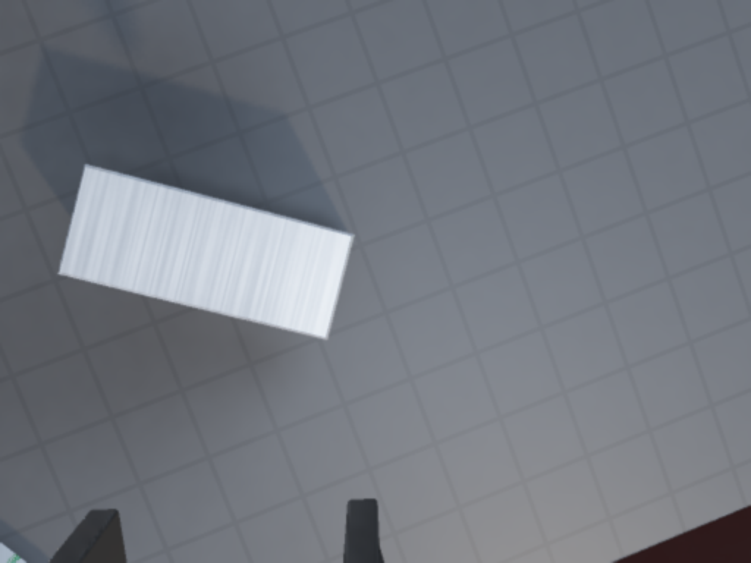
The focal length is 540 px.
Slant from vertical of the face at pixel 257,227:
90 deg
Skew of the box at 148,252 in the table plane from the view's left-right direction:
14 deg
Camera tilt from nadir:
5 deg
